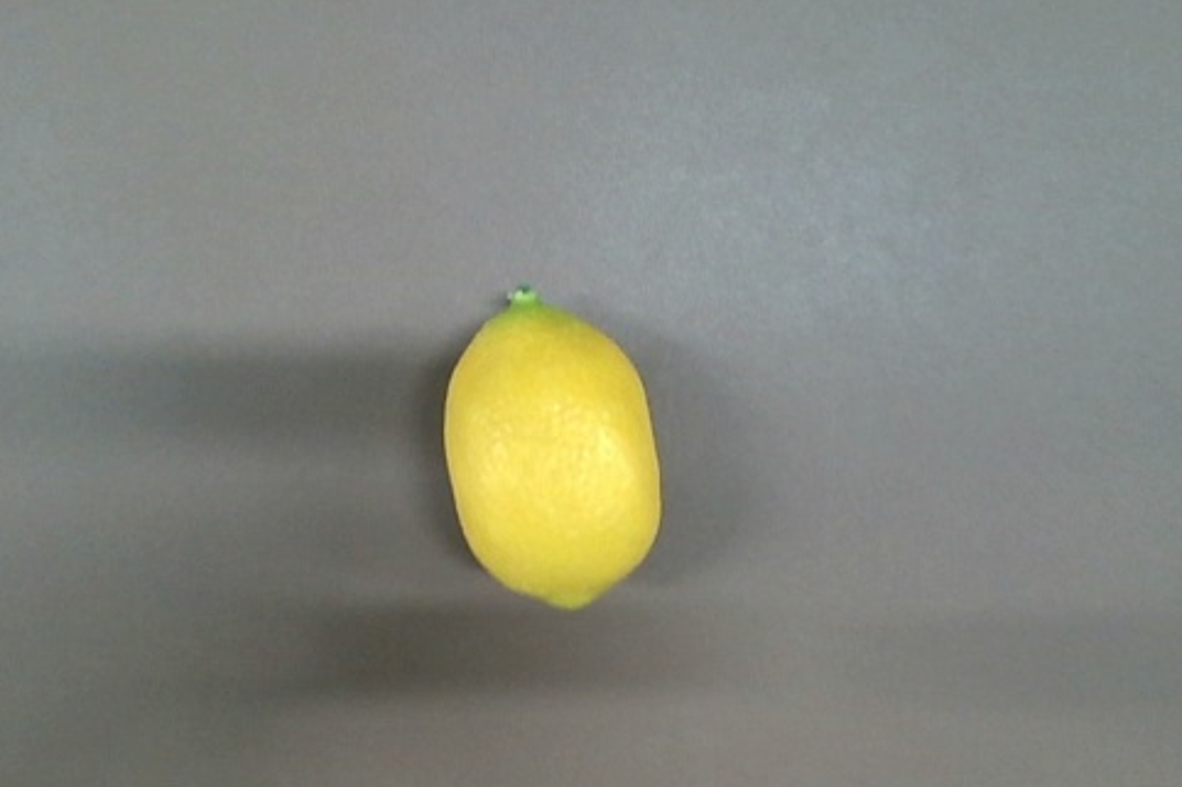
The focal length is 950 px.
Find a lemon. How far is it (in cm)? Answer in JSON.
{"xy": [550, 440], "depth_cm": 25.3}
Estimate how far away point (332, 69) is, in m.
0.28
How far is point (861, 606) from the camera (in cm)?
31.6
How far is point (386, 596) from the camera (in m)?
0.32
